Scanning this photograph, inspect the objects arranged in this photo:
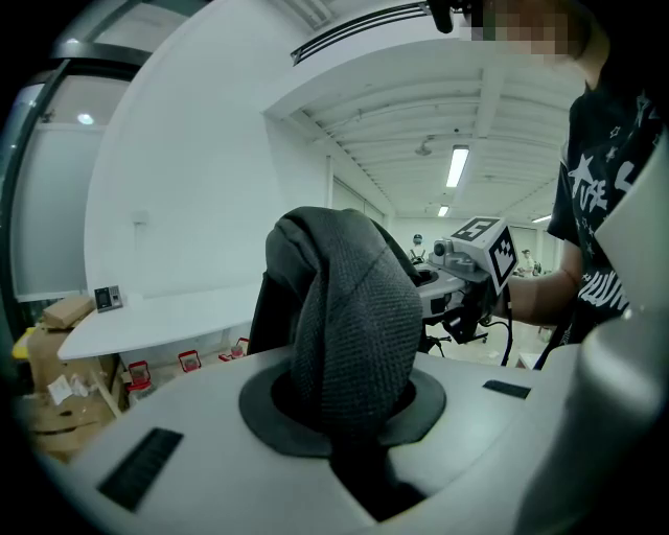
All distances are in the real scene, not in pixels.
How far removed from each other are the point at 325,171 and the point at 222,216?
164.9cm

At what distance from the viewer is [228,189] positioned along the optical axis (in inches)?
41.59

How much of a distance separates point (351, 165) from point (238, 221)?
7.519 feet

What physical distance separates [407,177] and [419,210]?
2486 mm

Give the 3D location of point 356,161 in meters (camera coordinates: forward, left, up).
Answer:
(2.536, -0.390, 1.908)

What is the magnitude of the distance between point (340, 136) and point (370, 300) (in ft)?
8.404

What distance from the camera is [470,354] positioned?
189.5 centimetres

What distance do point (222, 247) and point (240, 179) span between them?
23.69 inches

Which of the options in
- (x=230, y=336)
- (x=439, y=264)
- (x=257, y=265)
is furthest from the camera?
(x=257, y=265)

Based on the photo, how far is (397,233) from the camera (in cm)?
542.3

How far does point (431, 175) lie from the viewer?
8.530ft

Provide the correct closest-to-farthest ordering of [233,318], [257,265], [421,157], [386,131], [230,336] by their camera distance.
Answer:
1. [233,318]
2. [230,336]
3. [257,265]
4. [386,131]
5. [421,157]

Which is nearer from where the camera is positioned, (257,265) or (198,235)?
(198,235)

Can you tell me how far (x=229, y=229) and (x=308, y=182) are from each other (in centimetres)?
119.6

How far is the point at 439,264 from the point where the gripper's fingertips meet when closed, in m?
0.181

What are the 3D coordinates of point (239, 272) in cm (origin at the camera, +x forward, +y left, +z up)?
(123.3, 81.9, -4.9)

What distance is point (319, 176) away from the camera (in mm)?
2017

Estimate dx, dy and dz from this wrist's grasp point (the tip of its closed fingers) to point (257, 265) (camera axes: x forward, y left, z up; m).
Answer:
(1.275, 0.733, 0.059)

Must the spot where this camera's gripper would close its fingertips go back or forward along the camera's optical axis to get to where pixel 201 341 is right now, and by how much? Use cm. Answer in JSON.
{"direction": "forward", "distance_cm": 61.7}

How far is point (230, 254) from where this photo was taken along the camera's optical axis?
1150mm

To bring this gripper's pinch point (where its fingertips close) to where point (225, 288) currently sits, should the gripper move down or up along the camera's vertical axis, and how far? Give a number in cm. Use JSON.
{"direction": "down", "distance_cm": 12.0}

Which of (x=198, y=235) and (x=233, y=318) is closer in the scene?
(x=233, y=318)

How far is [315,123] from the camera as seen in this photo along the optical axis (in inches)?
62.39

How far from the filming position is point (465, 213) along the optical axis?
443.9 centimetres

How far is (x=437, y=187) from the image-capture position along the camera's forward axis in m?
3.100

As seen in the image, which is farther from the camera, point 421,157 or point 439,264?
point 421,157

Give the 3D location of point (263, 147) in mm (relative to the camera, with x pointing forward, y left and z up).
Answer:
(1235, 690, 1149)
